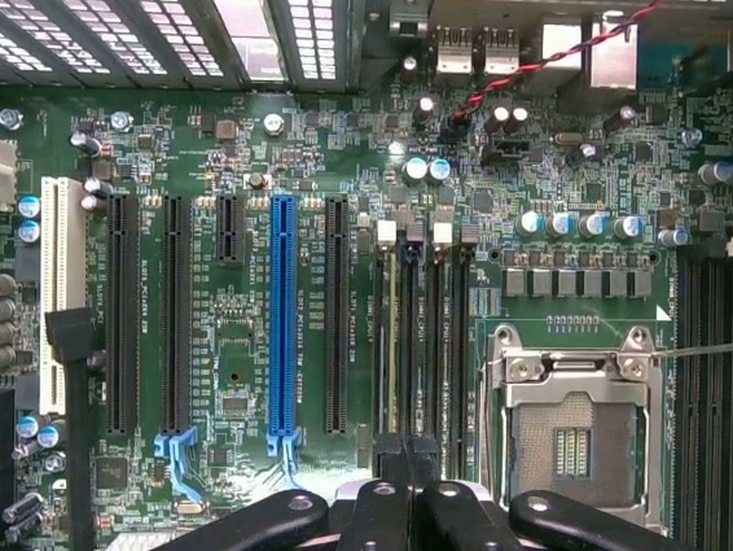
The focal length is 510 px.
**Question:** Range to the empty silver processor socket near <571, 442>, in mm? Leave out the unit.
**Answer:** 202

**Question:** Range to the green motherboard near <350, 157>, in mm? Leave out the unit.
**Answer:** 202

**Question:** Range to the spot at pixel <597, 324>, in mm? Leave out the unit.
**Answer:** 205

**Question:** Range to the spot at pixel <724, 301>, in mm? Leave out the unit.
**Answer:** 205

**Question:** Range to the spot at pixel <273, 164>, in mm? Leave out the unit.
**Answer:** 201

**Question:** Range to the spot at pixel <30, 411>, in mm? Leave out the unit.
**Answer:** 196

